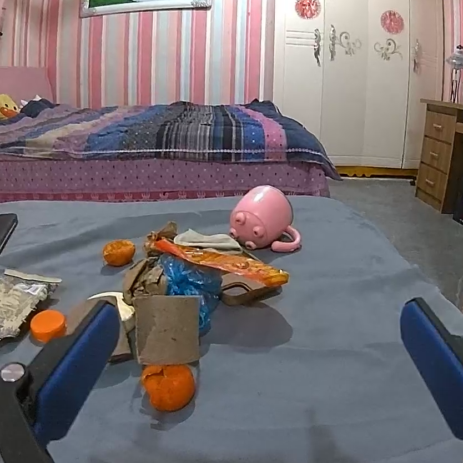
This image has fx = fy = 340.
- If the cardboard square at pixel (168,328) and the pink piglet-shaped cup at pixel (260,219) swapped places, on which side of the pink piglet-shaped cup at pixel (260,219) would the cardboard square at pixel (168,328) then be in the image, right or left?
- right
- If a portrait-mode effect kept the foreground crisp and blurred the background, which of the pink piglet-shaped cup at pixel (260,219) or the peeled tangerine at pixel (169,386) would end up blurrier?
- the pink piglet-shaped cup
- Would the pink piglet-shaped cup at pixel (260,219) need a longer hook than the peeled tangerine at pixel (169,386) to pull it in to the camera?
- yes
